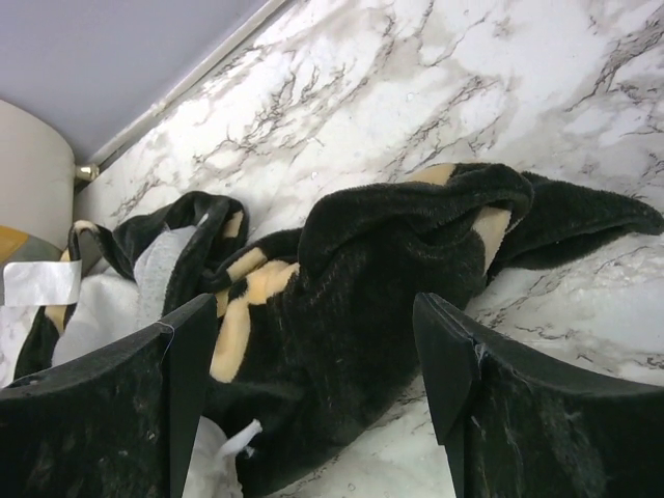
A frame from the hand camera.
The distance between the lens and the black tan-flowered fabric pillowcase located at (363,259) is 9.1 in.
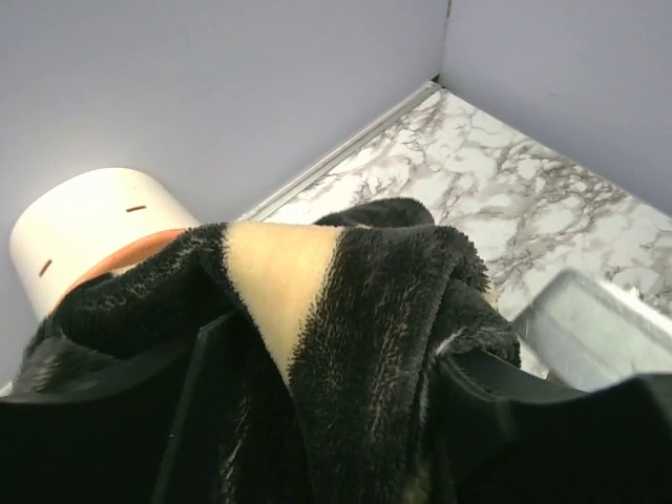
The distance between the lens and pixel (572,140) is 31.3 in.
